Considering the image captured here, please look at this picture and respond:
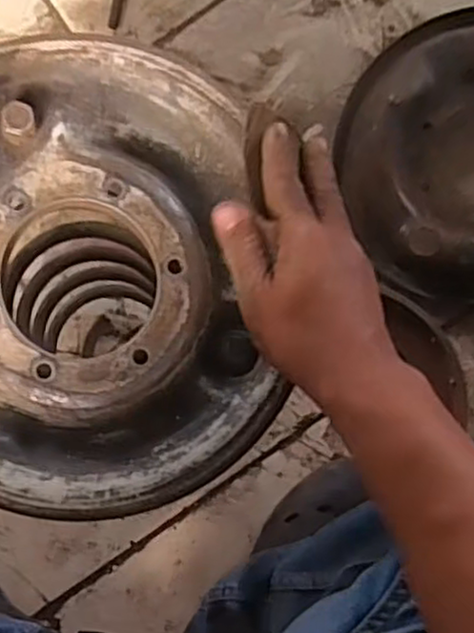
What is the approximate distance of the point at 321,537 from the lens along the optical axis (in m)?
0.52

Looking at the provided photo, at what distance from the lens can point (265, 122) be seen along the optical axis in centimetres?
43.5

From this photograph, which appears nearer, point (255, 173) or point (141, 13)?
point (255, 173)

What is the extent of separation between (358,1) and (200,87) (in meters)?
0.43

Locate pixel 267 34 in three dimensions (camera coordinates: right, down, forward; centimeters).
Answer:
(2.8, -27.4, 80.5)

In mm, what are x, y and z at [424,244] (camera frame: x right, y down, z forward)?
(176, -60, 716)

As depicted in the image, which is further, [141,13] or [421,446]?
[141,13]

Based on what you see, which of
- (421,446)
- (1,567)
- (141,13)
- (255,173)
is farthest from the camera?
(141,13)

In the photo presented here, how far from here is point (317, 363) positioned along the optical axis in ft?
1.18

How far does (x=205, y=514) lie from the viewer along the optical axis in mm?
697

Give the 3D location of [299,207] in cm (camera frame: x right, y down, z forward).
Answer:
(3.2, -5.3, 39.7)

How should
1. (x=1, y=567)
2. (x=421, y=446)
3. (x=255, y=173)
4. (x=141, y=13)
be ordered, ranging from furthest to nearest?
1. (x=141, y=13)
2. (x=1, y=567)
3. (x=255, y=173)
4. (x=421, y=446)

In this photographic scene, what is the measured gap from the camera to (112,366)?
0.42 m

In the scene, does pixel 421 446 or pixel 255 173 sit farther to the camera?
pixel 255 173

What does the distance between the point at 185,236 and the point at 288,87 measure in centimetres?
40.2

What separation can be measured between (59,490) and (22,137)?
0.667ft

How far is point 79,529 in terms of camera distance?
682mm

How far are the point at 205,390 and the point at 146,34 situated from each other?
49.2 cm

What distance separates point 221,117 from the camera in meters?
0.45

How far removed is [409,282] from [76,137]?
0.41 m

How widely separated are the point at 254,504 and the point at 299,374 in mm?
373

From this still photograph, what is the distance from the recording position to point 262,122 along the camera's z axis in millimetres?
435

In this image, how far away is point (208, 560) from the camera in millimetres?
685
